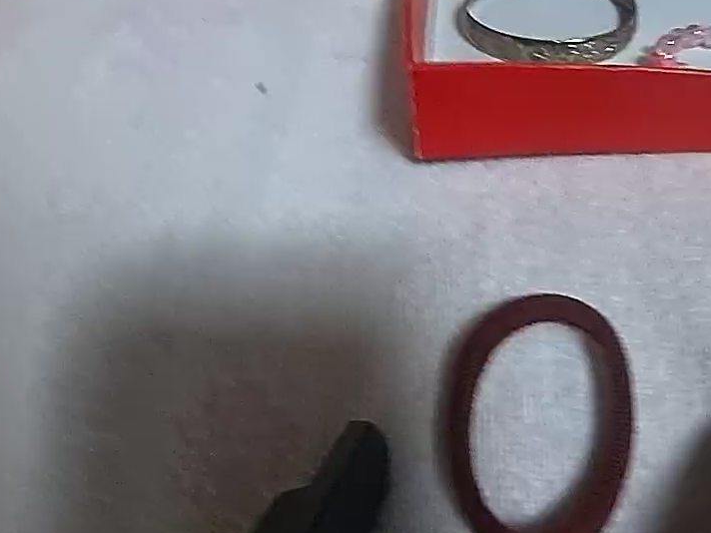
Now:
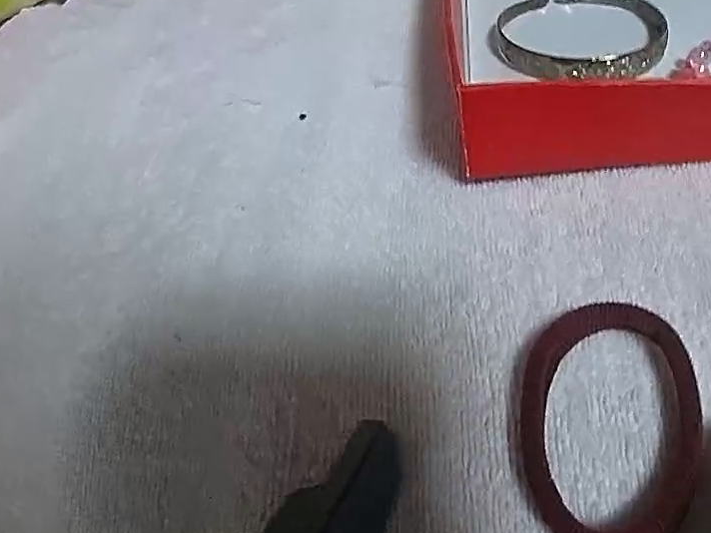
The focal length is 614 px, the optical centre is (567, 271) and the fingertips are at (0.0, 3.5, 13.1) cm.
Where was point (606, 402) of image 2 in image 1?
[538, 397]
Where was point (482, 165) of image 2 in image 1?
[433, 145]
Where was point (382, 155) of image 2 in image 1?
[337, 131]
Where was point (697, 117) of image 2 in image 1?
[660, 106]
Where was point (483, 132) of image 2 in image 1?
[437, 111]
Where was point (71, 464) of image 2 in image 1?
[15, 436]
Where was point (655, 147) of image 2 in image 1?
[614, 135]
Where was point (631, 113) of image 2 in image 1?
[591, 99]
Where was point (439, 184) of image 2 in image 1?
[390, 163]
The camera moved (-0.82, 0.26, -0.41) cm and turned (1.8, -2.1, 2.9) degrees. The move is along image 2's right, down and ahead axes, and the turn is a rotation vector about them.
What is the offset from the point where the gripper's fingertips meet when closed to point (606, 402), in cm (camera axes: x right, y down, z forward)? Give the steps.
Match in image 1: (538, 397)
Lens distortion: small
Corrected for the turn = (538, 397) rotated by (-1.8, 2.1, -2.9) degrees = (567, 418)
Shift in x = 567 - 606 = -39 px
Pixels from centre = 567 - 567 = 0 px
Depth = (focal length × move right - pixels from centre × move ahead) / shift = (614 × (-0.82) - 0 × (-0.41)) / (-39) = (-503.48 - 0) / (-39) = -503.48 / (-39) = 12.9 cm
Right of the camera = (x - centre x) × depth / focal length = (606 - 567) × 12.9 / 614 = 0.8 cm
Down from the camera = (y - centre y) × depth / focal length = (402 - 271) × 12.9 / 614 = 2.8 cm
Offset = (right, down, depth) - fingertips = (0.8, 2.8, 12.9) - (0.0, 3.5, 13.1) = (0.8, -0.7, -0.2) cm
Would the fingertips close on that exact spot? yes
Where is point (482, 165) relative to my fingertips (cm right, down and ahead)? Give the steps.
Match in image 1: (433, 145)
Lens distortion: too large to triangulate
Depth by eye ≈ 16.8 cm
Right of the camera = (x - centre x) × depth / focal length = (482 - 567) × 16.8 / 614 = -2.3 cm
Down from the camera = (y - centre y) × depth / focal length = (165 - 271) × 16.8 / 614 = -2.9 cm
Offset = (right, down, depth) - fingertips = (-2.3, -2.9, 16.8) - (0.0, 3.5, 13.1) = (-2.3, -6.4, 3.7) cm
Would the fingertips close on that exact spot? no
